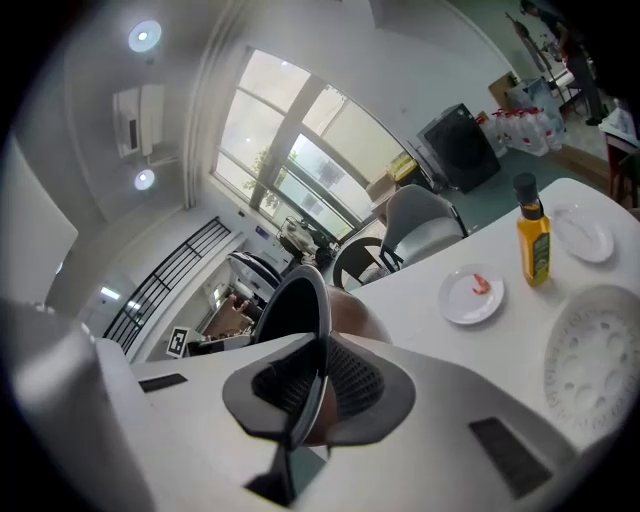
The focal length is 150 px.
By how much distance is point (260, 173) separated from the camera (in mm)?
3671

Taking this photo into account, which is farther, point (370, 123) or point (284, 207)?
point (284, 207)

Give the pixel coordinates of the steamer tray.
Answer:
(596,351)

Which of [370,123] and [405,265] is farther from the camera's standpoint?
[370,123]

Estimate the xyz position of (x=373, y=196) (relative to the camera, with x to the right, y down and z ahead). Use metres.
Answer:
(0.934, -1.180, 2.594)

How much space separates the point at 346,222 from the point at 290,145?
2318mm

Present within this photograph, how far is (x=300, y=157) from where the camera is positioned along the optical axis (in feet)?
10.209

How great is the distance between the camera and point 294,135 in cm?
276.7

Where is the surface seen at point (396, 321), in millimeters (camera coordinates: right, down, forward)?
(204, 169, 381)

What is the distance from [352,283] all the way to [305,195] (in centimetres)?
261.9

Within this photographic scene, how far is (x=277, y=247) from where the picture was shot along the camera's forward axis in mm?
5103

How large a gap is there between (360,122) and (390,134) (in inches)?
23.97

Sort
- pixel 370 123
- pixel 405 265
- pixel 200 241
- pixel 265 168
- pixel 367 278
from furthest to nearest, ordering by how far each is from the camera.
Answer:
pixel 200 241, pixel 265 168, pixel 370 123, pixel 367 278, pixel 405 265

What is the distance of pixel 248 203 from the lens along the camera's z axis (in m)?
4.573

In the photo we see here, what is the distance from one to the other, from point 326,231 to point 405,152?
2755mm

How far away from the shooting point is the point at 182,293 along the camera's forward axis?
3455 millimetres

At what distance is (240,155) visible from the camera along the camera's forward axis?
3528 millimetres

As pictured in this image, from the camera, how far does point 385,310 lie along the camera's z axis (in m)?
0.445
